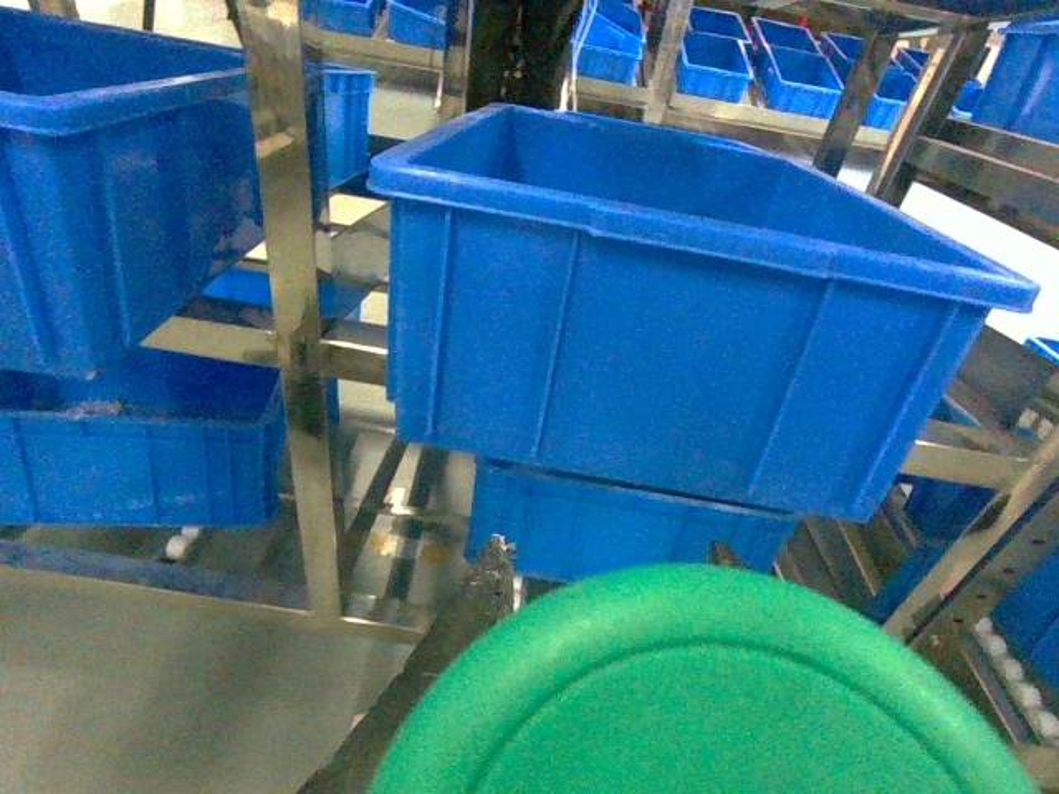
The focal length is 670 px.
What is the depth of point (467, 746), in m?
0.068
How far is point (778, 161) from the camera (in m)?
0.738
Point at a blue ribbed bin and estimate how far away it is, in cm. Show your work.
Position in the image: (680, 338)
Opposite edges: (393, 259), (958, 362)
Size in the image = sqrt((958 - 393)^2 + (362 - 259)^2) = 574 px
Actual size: about 32.3 cm
Distance = focal length * actual size / size in the image = 670 * 32.3 / 574 = 37.7 cm
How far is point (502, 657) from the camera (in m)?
0.070
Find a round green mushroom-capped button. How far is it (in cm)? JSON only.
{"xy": [704, 687], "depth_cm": 7.1}
